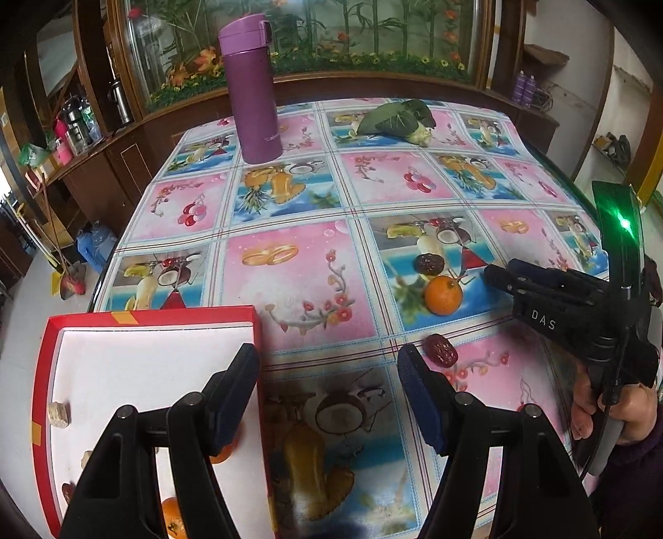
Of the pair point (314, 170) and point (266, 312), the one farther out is point (314, 170).
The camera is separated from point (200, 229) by 26 cm.
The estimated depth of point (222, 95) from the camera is 86 cm.
